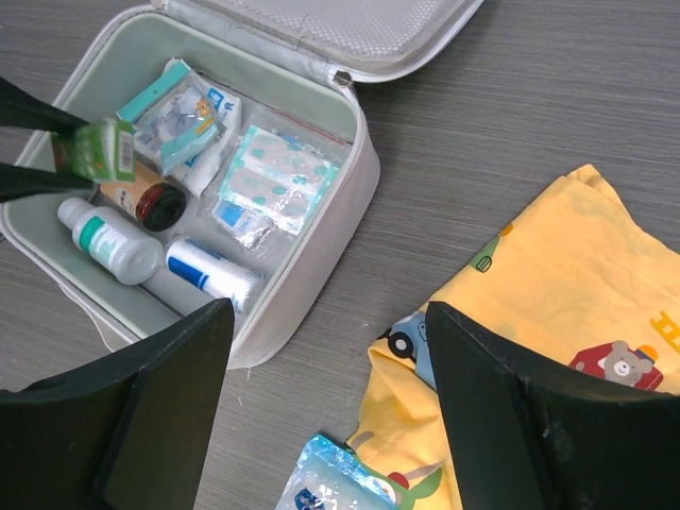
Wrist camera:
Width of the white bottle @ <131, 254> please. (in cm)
4.1
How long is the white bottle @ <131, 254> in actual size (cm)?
10.7
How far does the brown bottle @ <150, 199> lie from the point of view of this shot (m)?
0.345
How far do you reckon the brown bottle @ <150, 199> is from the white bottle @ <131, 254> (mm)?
48
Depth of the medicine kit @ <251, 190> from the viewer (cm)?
35.2
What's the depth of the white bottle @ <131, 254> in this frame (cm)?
34.2
